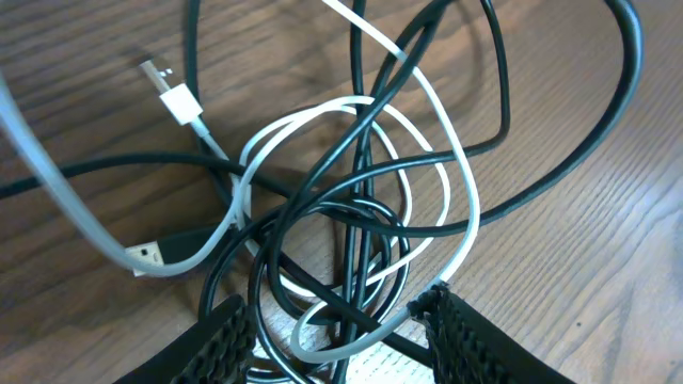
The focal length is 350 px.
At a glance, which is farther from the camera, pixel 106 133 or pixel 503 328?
pixel 503 328

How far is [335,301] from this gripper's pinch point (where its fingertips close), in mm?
40

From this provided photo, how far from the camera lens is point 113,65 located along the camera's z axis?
0.473 feet

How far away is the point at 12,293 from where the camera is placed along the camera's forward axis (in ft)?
0.402

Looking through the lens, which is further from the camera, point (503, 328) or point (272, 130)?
point (503, 328)

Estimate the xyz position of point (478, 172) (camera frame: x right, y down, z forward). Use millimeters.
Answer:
(77, -12, 198)

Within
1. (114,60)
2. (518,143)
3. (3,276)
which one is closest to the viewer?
(3,276)

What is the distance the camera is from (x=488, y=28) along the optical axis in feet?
0.715

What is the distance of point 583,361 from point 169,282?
23.2 cm

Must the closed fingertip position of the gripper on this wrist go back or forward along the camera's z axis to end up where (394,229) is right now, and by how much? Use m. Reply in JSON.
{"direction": "forward", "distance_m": 0.051}

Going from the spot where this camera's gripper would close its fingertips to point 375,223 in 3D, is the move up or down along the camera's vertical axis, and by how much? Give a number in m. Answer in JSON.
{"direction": "up", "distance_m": 0.021}

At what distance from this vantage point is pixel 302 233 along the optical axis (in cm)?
16.0

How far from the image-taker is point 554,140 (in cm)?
22.3

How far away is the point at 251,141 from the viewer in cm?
15.7

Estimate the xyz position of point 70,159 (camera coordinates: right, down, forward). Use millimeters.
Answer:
(-107, -13, 134)

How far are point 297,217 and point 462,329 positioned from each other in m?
0.077

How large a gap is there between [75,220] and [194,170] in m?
0.047

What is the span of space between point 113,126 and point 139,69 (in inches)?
1.07

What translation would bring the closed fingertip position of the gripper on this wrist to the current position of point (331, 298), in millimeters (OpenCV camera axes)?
(-4, 7, 39)

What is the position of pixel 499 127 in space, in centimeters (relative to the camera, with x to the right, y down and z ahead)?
(9.4, -4.0, 20.9)

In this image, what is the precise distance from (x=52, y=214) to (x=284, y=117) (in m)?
0.099

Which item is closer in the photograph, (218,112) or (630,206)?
(218,112)

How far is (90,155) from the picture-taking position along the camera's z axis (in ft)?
0.448

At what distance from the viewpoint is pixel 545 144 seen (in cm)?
22.0

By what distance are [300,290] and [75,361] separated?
0.086 m

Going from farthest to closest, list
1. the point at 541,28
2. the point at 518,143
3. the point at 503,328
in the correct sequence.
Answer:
the point at 541,28, the point at 518,143, the point at 503,328

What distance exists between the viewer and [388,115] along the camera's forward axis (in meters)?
0.184
